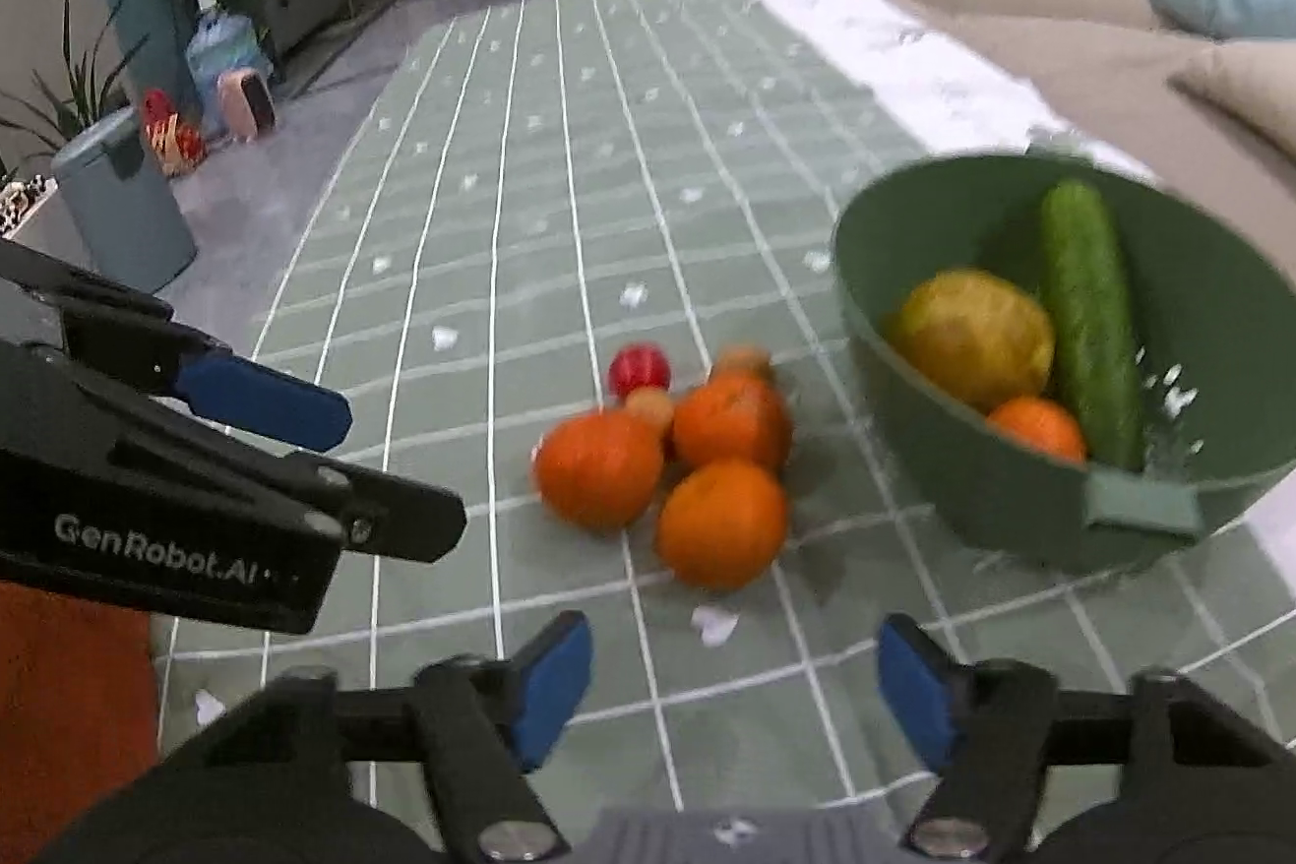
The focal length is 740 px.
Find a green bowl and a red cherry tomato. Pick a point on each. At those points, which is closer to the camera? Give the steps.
Green bowl: pixel (1230, 338), depth ~ 26.2 cm
Red cherry tomato: pixel (640, 364), depth ~ 29.8 cm
Compare the depths: 26.2 < 29.8
Closer to the camera: green bowl
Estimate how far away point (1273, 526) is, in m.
0.249
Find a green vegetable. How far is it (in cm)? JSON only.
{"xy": [1082, 279], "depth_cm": 26.2}
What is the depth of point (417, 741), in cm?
8.0
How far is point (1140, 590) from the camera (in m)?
0.236
